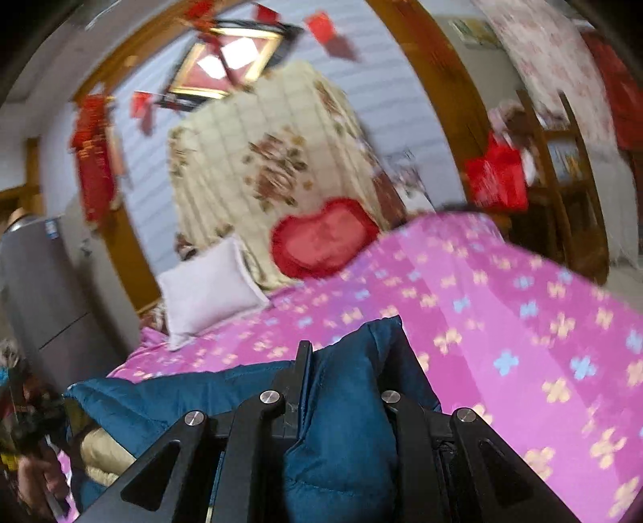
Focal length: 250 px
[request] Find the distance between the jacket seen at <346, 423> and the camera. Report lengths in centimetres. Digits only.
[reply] 7.5
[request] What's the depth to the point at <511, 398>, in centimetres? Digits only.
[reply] 20.2
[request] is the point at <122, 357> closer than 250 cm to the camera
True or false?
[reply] true
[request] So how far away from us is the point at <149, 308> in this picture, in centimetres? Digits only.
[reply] 132.7
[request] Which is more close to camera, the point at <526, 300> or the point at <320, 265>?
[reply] point at <526, 300>
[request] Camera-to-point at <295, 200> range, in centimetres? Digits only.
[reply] 106.8
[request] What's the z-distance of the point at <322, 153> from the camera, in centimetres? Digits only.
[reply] 96.5
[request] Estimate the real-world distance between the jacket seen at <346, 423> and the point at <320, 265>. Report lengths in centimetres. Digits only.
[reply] 92.6
